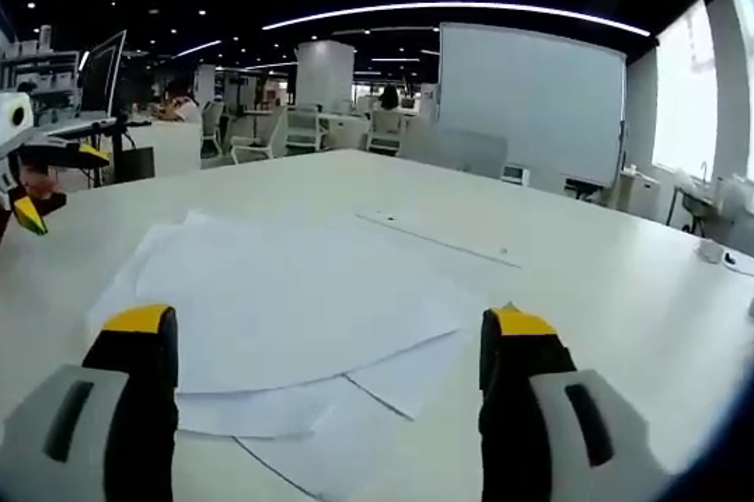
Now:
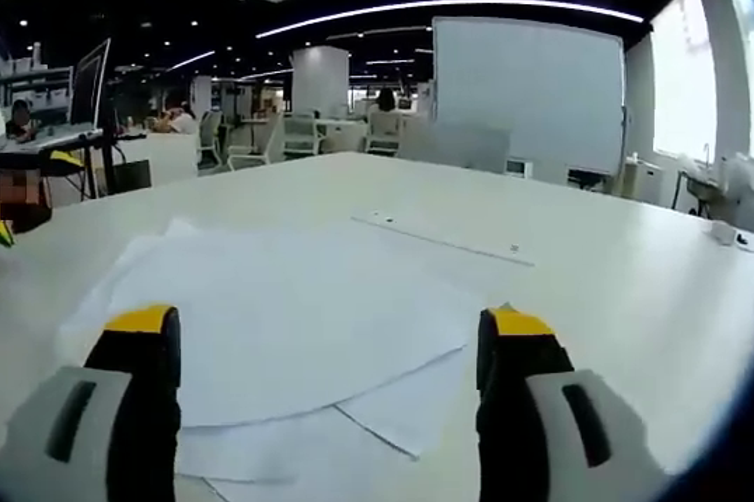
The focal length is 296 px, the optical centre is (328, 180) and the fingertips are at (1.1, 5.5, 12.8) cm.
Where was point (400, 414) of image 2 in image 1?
[400, 383]
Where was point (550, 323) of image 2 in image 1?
[550, 322]
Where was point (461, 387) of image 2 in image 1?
[453, 364]
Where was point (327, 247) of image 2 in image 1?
[333, 241]
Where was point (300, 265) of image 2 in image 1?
[309, 256]
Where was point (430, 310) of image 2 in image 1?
[427, 300]
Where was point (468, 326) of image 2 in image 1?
[461, 315]
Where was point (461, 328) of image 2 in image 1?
[454, 317]
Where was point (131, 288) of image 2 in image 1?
[152, 274]
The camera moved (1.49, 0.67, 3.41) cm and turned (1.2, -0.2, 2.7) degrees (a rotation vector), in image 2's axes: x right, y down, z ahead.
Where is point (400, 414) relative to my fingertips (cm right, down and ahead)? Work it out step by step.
In image 1: (400, 383)
Lens distortion: too large to triangulate
Depth: about 13.3 cm
Right of the camera: about 4.3 cm
Down from the camera: about 14.1 cm
From the fingertips = (right, down, depth) - fingertips = (4.3, 14.1, 13.3) - (1.1, 5.5, 12.8) = (3.2, 8.6, 0.5) cm
Between the fingers? no
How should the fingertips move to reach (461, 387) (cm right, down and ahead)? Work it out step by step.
In image 1: (453, 364)
Lens distortion: too large to triangulate
Depth: about 14.7 cm
Right of the camera: about 8.9 cm
Down from the camera: about 13.9 cm
From the fingertips = (right, down, depth) - fingertips = (8.9, 13.9, 14.7) - (1.1, 5.5, 12.8) = (7.8, 8.4, 1.9) cm
Between the fingers? no
